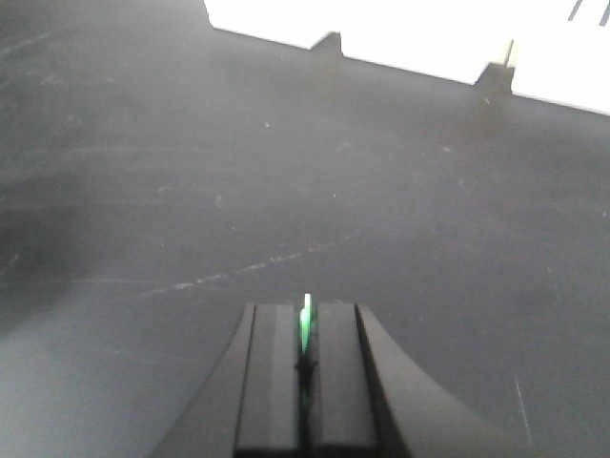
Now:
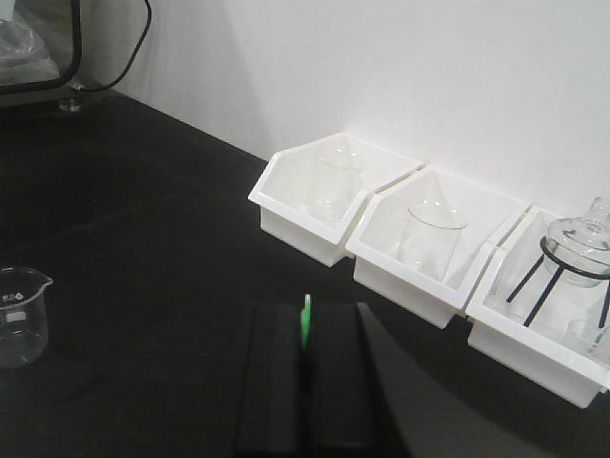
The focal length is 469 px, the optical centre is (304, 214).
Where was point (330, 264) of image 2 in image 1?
[310, 46]
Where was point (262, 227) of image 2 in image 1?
[213, 23]
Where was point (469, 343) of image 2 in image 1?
[513, 91]
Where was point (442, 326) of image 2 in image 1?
[473, 80]
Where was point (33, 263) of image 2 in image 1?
out of view
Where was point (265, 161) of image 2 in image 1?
out of view
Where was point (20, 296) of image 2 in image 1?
out of view
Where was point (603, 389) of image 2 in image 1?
out of view
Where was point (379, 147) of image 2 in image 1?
out of view
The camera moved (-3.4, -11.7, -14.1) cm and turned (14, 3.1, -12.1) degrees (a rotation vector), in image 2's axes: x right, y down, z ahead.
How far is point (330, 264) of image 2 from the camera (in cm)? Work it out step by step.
Match in image 1: (310, 46)
Lens distortion: small
Without the rotation = (310, 46) rotated by (-14, -3.1, 12.1) degrees = (307, 168)
Disparity in y = 168 − 264 = -96 px
Pixels from centre = 168 − 214 = -46 px
Depth = (focal length × move down − pixels from centre × move ahead) ÷ disparity = (469 × (-11.7) − (-46) × (-14.1)) ÷ (-96) = (-5487.3 − 648.6) ÷ (-96) = -6135.9 ÷ (-96) = 63.9 cm
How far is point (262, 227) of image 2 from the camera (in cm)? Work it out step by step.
Match in image 1: (213, 23)
Lens distortion: small
Without the rotation = (213, 23) rotated by (-14, -3.1, 12.1) degrees = (222, 129)
Disparity in y = 129 − 227 = -98 px
Pixels from centre = 129 − 214 = -85 px
Depth = (focal length × move down − pixels from centre × move ahead) ÷ disparity = (469 × (-11.7) − (-85) × (-14.1)) ÷ (-98) = (-5487.3 − 1198.5) ÷ (-98) = -6685.8 ÷ (-98) = 68.2 cm
